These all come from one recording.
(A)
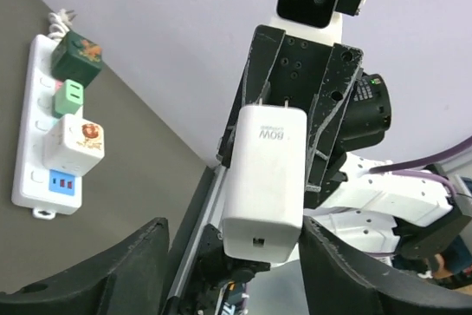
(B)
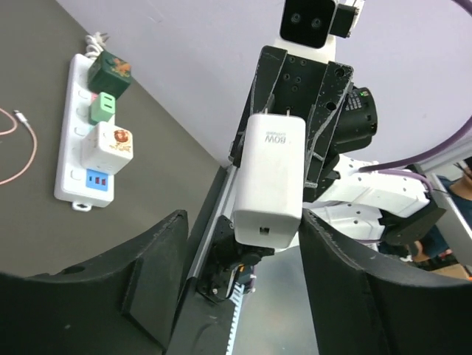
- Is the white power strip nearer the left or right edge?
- left
